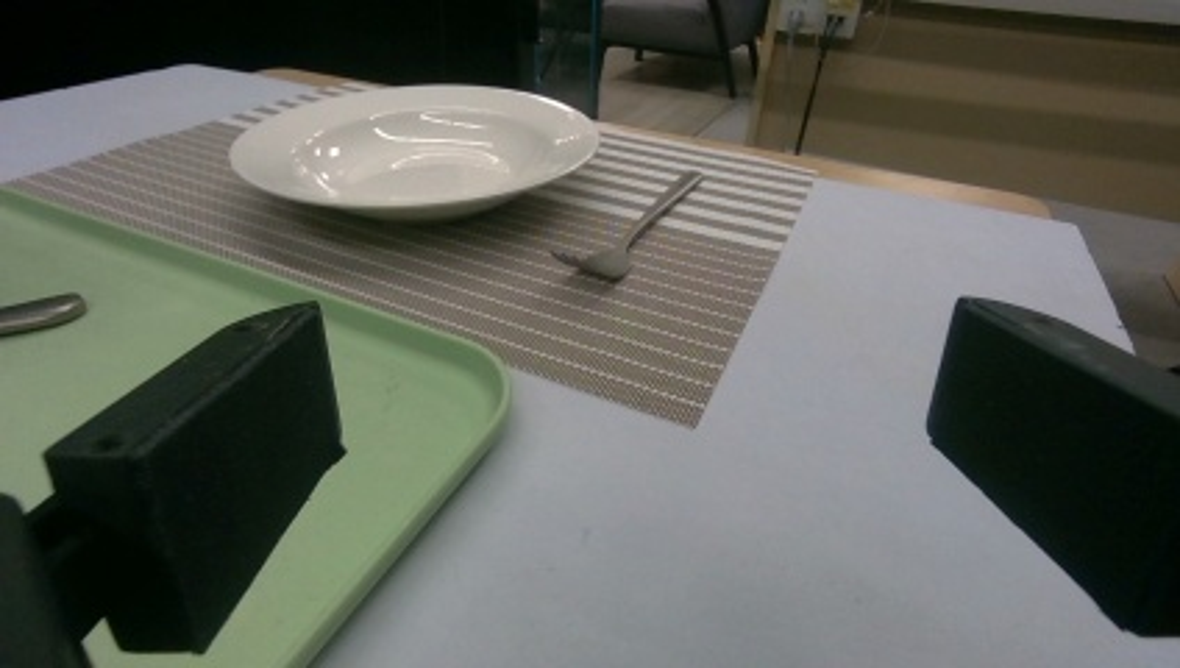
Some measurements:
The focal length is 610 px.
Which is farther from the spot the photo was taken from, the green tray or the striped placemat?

the striped placemat

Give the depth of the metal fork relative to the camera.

31.1 centimeters

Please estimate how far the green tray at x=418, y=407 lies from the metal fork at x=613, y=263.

13.4 centimeters

